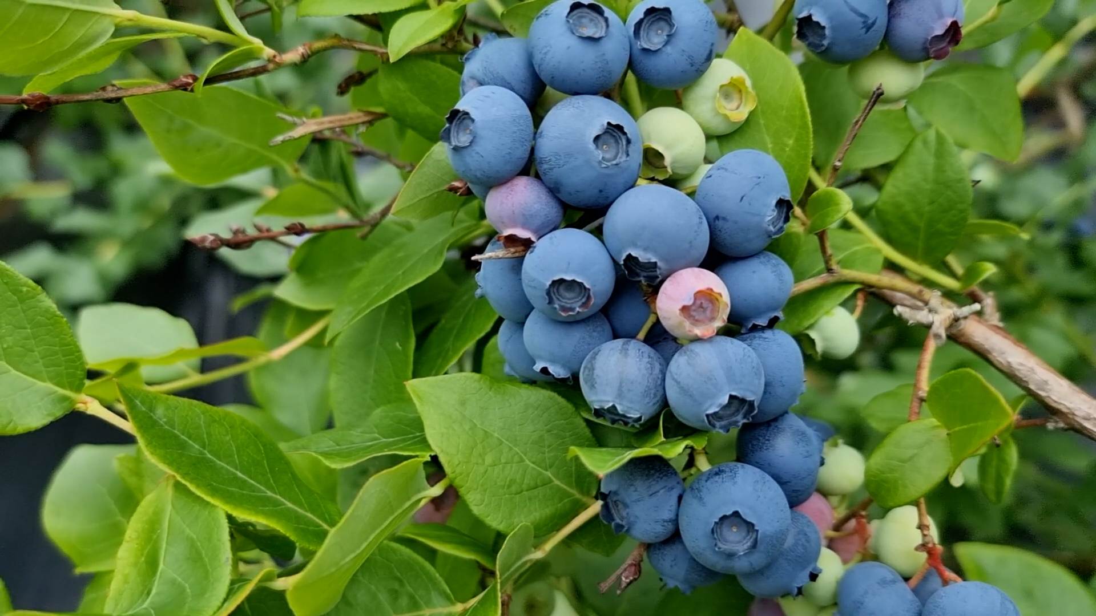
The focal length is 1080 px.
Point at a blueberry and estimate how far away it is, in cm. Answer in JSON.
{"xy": [734, 518], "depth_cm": 15.9}
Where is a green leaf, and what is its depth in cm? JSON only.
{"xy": [229, 462], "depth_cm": 17.0}
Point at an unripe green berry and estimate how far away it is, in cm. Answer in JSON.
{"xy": [720, 97], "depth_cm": 17.8}
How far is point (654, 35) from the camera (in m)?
0.169
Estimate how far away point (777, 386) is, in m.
0.163
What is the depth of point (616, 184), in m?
0.162
